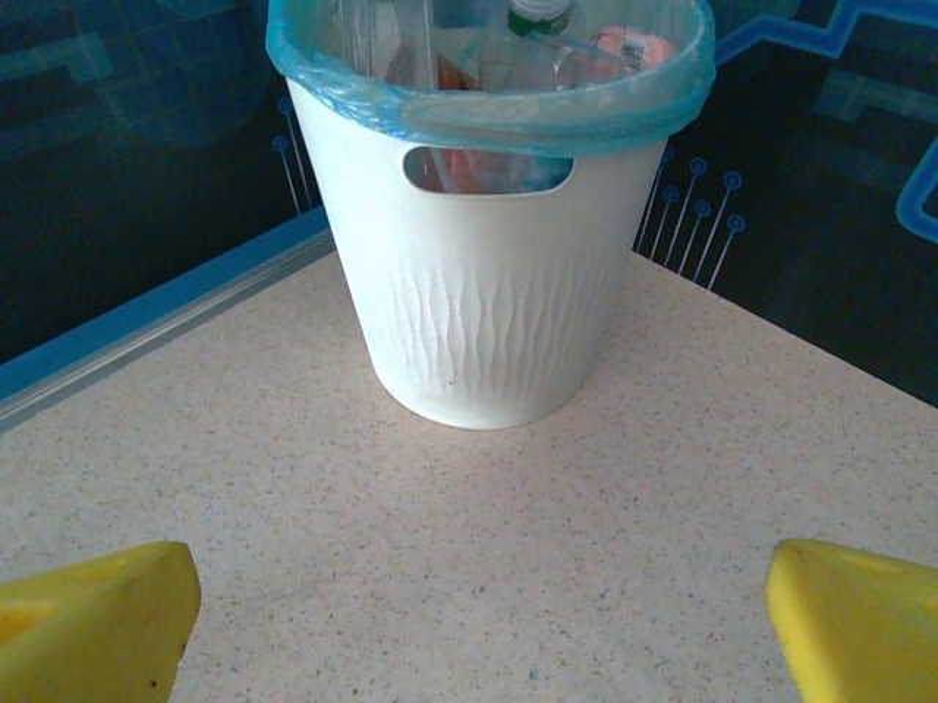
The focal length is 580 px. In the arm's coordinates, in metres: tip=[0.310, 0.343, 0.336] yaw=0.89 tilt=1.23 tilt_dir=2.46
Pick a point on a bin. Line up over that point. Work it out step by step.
Bin: at (491, 293)
Spot straight below the gripper: below the image
Error right in the image ~ 0.011 m
Error up in the image ~ 0.242 m
Image right, in the arm's axes = (cos(yaw), sin(yaw)) = (cos(0.89), sin(0.89)) = (0.629, 0.777)
Image up, in the arm's axes = (-sin(yaw), cos(yaw)) = (-0.777, 0.629)
Move = error right * image right + error up * image up = 0.011 * (0.629, 0.777) + 0.242 * (-0.777, 0.629) = (-0.181, 0.161) m
New position = tip + move = (0.310, 0.343) + (-0.181, 0.161) = (0.129, 0.504) m
Length of the move = sqrt((-0.181)**2 + 0.161**2) = 0.242 m
Lined up already (within 0.02 m)? 0.242 >= 0.02, so no
